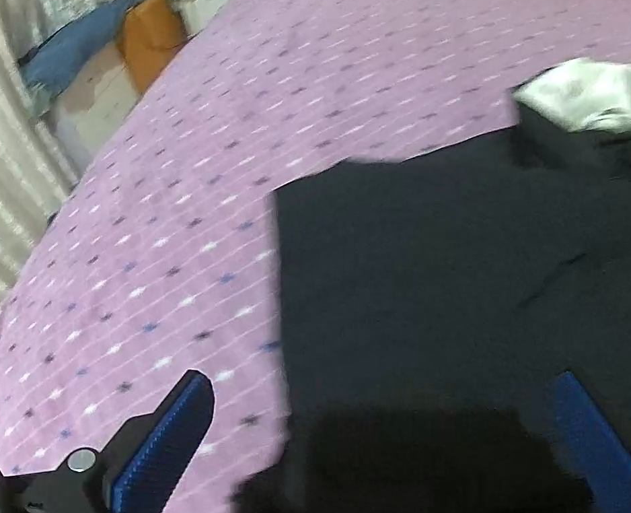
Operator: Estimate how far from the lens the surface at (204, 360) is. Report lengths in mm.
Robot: 276 mm
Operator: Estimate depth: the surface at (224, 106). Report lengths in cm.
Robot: 48.1 cm
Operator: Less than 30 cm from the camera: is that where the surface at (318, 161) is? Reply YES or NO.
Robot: NO
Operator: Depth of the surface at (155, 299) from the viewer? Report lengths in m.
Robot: 0.318 m
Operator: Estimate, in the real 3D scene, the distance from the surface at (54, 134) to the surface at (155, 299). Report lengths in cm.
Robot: 125.7 cm
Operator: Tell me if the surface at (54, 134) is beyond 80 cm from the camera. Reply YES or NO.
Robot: YES
